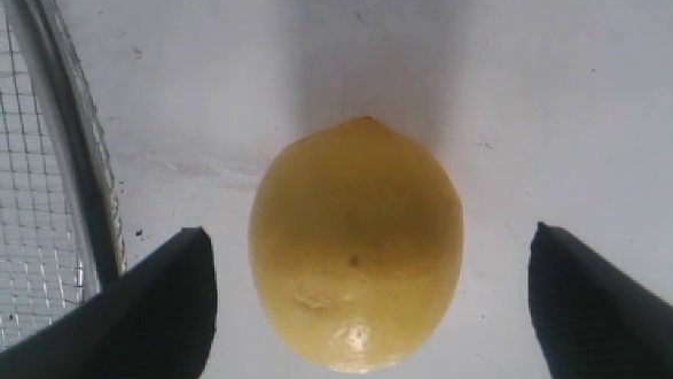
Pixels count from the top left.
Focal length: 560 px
Is the closest approach of the TCP's axis to the lemon @ x=358, y=223 within 2 centimeters? yes
What's the range from the camera to the lemon @ x=358, y=223? Roughly is fine. Reply in plain English. The lemon @ x=358, y=223 lies at roughly 12 centimeters from the camera.
